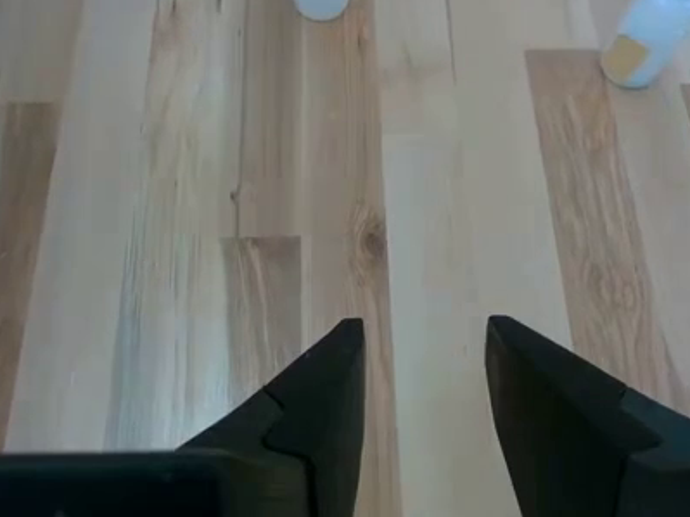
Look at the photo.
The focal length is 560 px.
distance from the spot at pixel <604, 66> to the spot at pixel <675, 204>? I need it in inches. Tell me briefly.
About 3.6 in, straight-line.

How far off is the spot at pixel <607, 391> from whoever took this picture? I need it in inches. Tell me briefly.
2.8 in.

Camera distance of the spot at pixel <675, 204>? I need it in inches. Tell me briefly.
Looks like 11.5 in.

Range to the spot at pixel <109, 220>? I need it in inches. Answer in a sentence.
It's 11.5 in away.

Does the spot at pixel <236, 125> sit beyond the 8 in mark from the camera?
yes

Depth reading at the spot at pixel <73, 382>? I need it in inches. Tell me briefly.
10.4 in from the camera.

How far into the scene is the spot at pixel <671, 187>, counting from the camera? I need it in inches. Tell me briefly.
Somewhere near 11.7 in.

